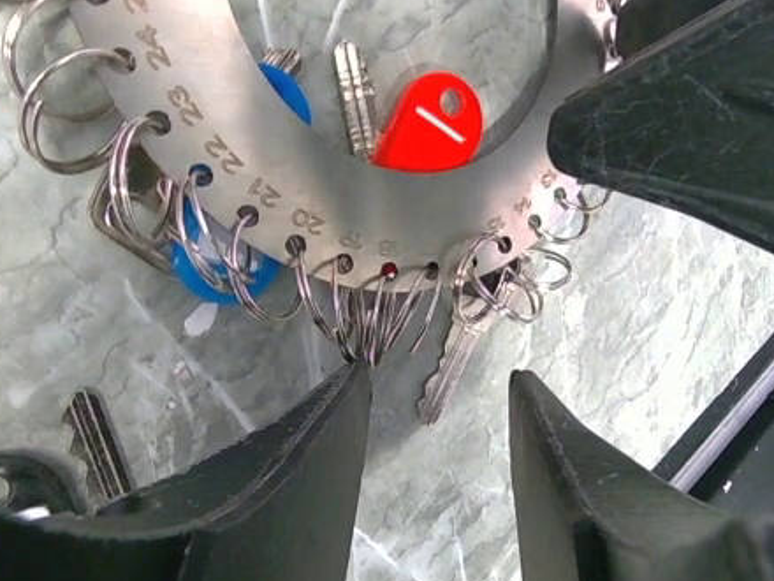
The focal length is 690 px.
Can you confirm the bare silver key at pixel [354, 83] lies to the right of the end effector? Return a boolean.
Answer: false
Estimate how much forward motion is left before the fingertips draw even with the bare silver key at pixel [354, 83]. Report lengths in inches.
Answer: ~2.1 in
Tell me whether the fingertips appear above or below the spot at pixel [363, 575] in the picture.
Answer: above
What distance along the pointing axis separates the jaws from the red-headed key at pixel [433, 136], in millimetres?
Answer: ~48 mm
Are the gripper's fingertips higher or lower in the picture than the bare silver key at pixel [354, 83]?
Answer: lower
